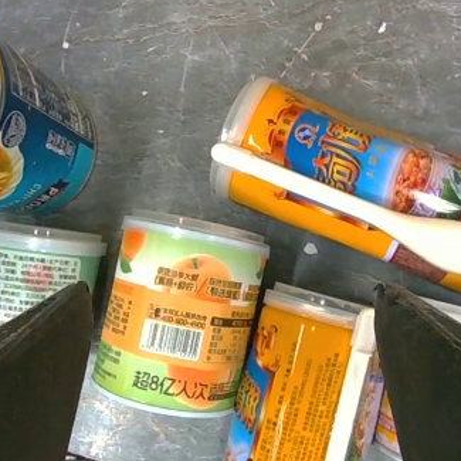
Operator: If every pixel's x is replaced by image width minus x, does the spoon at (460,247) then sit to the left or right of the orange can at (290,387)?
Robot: left
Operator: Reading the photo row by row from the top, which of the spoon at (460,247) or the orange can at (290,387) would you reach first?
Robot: the spoon
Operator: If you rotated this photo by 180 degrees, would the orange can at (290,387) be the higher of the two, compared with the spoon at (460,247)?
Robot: yes
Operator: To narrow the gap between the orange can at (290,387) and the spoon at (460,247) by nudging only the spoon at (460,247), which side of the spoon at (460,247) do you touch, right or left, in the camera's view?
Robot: right
